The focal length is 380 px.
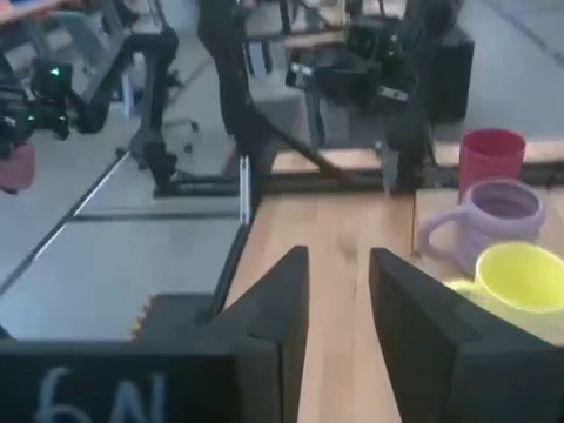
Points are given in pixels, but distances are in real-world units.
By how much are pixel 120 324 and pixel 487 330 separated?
2039mm

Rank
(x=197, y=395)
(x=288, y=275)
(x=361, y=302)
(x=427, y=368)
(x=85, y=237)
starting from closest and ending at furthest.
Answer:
(x=197, y=395) < (x=427, y=368) < (x=288, y=275) < (x=361, y=302) < (x=85, y=237)

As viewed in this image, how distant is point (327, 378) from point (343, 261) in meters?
0.237

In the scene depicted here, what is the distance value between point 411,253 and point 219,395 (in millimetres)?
728

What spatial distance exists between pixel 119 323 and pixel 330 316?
1542 mm

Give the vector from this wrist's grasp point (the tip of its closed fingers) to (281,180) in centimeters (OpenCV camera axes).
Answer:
(-1.6, -9.5, 84.1)

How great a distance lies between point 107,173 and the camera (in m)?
3.047

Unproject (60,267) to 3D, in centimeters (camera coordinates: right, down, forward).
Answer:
(-129.2, 32.7, 229.2)

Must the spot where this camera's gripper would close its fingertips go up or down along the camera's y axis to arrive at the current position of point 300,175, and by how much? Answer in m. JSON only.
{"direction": "up", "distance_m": 0.106}

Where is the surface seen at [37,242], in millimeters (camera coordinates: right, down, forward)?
(-1536, 196, 2467)

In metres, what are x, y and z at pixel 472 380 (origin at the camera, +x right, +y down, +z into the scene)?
(0.028, 0.024, 0.054)

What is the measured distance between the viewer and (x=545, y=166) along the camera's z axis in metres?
0.820

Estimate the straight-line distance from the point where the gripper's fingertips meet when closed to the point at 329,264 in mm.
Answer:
636

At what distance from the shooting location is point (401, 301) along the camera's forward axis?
0.268 feet

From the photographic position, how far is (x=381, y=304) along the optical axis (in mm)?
88

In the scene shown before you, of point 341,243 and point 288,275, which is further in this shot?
point 341,243

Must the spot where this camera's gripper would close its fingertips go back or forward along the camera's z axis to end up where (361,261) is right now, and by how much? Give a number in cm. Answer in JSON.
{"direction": "forward", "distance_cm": 61.7}

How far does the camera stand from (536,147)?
0.869 m

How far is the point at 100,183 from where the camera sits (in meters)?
2.963

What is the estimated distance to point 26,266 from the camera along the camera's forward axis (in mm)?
2355

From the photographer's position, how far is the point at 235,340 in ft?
0.202

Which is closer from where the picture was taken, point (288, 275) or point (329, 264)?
point (288, 275)

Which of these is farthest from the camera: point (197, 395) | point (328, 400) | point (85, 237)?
point (85, 237)

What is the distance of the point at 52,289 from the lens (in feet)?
7.047

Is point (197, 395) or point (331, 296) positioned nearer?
point (197, 395)

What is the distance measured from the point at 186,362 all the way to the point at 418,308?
0.172 ft

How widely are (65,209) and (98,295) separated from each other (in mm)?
964
